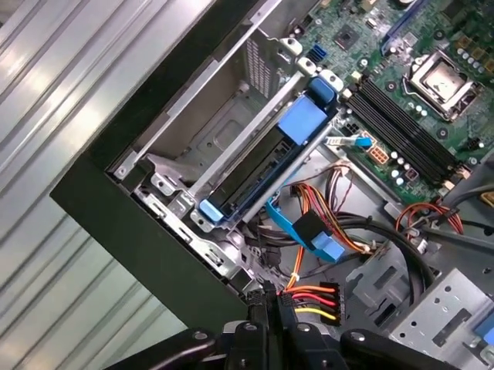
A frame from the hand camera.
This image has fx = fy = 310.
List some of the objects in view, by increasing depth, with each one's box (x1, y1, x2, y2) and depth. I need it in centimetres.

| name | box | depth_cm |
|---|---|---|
| blue plastic latch | [266, 200, 344, 263] | 15.9 |
| black cable | [294, 300, 336, 314] | 17.8 |
| blue plastic latch | [308, 77, 336, 105] | 19.1 |
| blue plastic latch | [199, 200, 224, 223] | 19.7 |
| blue plastic latch | [278, 95, 328, 146] | 19.7 |
| black cable | [340, 217, 435, 303] | 24.0 |
| colored wire bundle | [395, 203, 464, 234] | 29.4 |
| black cable | [244, 236, 299, 248] | 29.8 |
| colored wire bundle | [294, 183, 370, 254] | 30.0 |
| black cable | [445, 183, 494, 209] | 31.7 |
| CPU socket | [404, 51, 481, 122] | 32.5 |
| black RAM slot | [348, 93, 448, 184] | 32.6 |
| black RAM slot | [360, 80, 461, 175] | 32.6 |
| green motherboard | [293, 0, 494, 204] | 33.4 |
| black cable | [276, 253, 370, 279] | 33.5 |
| black cable | [461, 219, 494, 236] | 34.0 |

